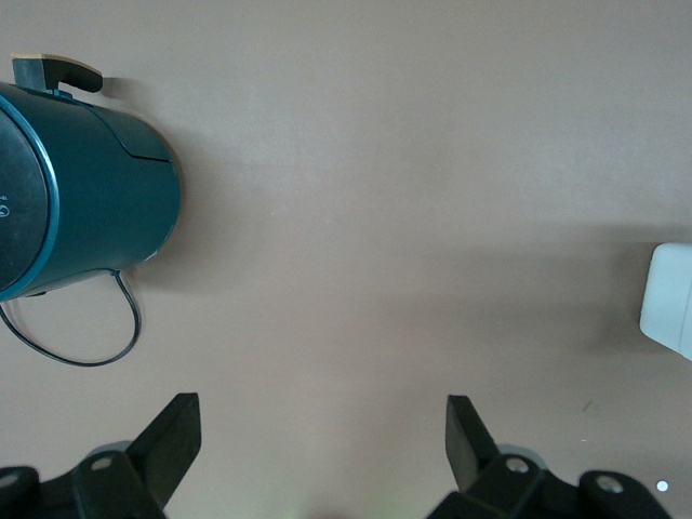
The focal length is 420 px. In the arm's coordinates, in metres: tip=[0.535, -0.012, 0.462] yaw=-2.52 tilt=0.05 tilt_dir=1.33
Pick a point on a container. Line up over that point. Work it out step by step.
Container: pixel (88, 189)
Spot straight below the gripper: (354, 268)
Gap right in the image ≈ -0.254 m
Gap up in the image ≈ 0.111 m
Image right, in the arm's axes = (cos(yaw), sin(yaw)) = (cos(-2.52), sin(-2.52)) = (-0.813, -0.582)
Image up, in the arm's axes = (-sin(yaw), cos(yaw)) = (0.582, -0.813)
Move = gap right × image right + gap up × image up = -0.254 × (-0.813, -0.582) + 0.111 × (0.582, -0.813) = (0.271, 0.058) m
Goal = tip + move = (0.535, -0.012) + (0.271, 0.058) = (0.806, 0.046) m
Distance to move = √(0.271² + 0.058²) = 0.277 m
Lined up before moving (within 0.02 m)? 0.277 ≥ 0.02, so no
